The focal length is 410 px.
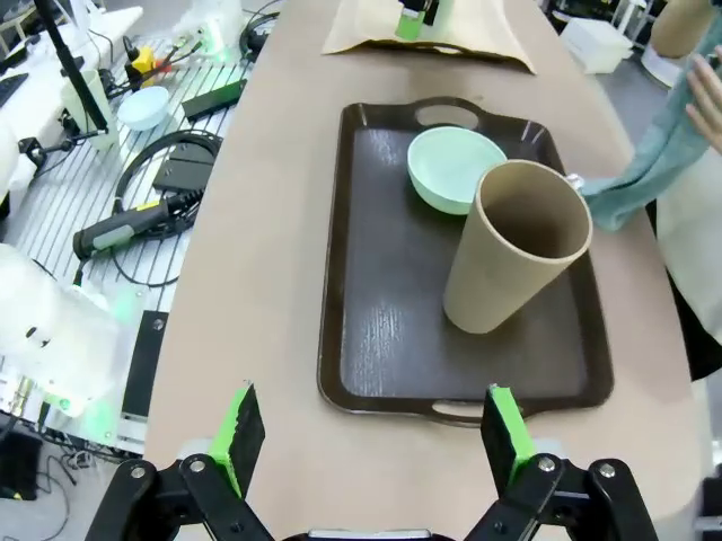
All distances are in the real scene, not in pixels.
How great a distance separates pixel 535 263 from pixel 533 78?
0.523 m

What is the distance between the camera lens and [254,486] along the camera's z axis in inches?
12.38

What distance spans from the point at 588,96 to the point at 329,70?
1.461 ft

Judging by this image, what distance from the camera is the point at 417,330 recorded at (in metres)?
0.384

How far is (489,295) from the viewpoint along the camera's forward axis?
11.99 inches

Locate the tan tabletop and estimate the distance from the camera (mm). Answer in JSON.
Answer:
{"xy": [260, 225], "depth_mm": 440}

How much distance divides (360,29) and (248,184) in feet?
1.234

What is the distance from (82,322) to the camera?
0.419 meters

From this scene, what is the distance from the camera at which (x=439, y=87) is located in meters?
0.568

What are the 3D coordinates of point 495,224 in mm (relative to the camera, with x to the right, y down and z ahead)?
(110, -47, 335)

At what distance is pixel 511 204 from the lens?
0.314 metres

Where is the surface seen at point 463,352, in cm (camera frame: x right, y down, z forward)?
(9.1, 6.8, 37.6)

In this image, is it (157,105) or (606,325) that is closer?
(606,325)

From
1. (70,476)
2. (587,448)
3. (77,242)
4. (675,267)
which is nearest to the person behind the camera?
(587,448)

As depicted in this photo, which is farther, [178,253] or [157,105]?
[157,105]

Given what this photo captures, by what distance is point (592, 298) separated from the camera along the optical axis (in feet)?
1.279

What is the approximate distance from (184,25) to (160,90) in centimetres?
23.1

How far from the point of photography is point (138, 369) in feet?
1.590
